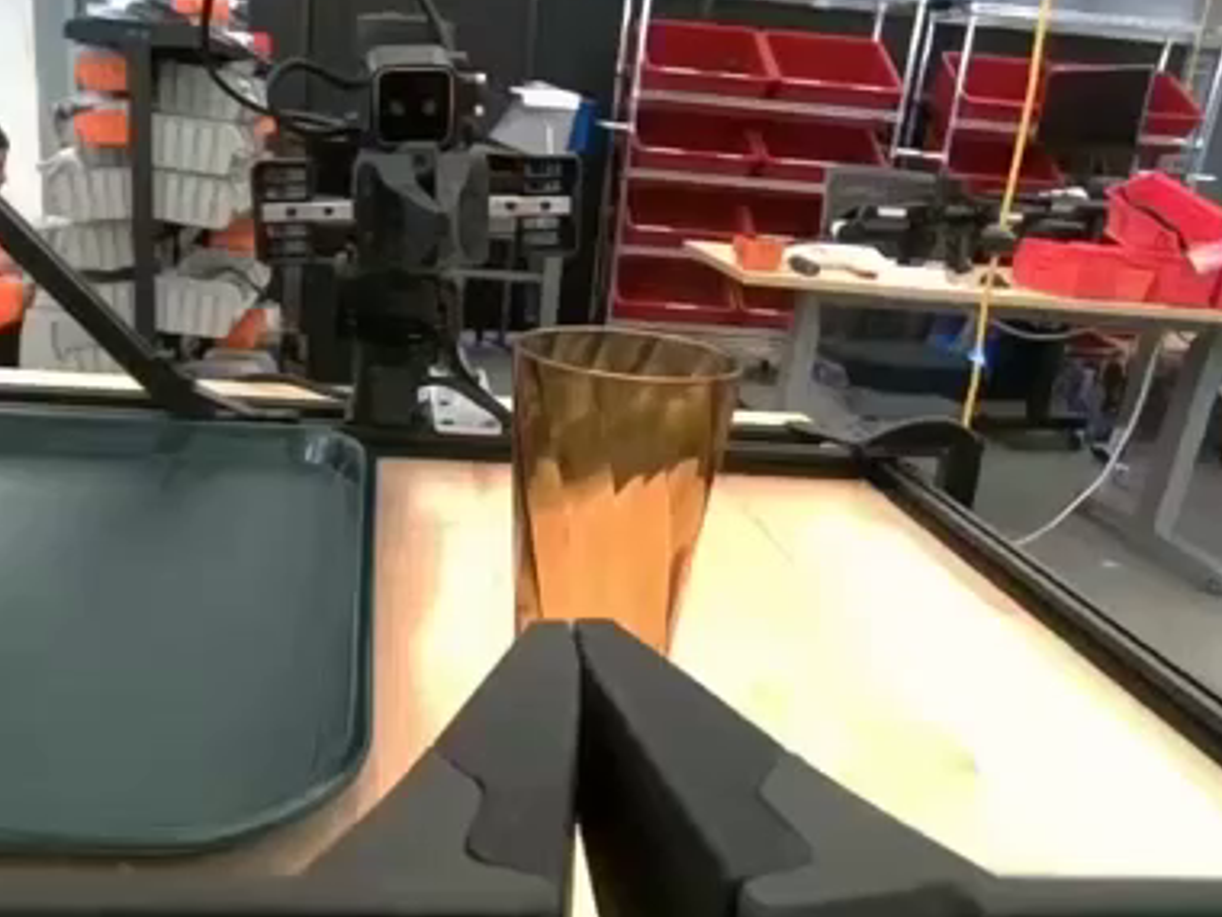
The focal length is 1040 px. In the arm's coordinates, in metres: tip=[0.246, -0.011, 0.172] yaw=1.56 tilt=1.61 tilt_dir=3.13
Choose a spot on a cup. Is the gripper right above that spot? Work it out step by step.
Cup: pixel (622, 493)
Spot straight below the gripper: below the picture
Gap right in the picture ≈ 0.053 m
Gap up in the picture ≈ 0.266 m
Picture right, in the arm's axes = (cos(yaw), sin(yaw)) = (cos(1.56), sin(1.56)) = (0.011, 1.000)
Picture up, in the arm's axes = (-sin(yaw), cos(yaw)) = (-1.000, 0.011)
Move = gap right × picture right + gap up × picture up = 0.053 × (0.011, 1.000) + 0.266 × (-1.000, 0.011) = (-0.265, 0.056) m
Target = tip + move = (0.246, -0.011) + (-0.265, 0.056) = (-0.019, 0.045) m
Length of the move = √((-0.265)² + 0.056²) = 0.271 m
Lined up (within 0.02 m)? 0.271 ≥ 0.02, so no
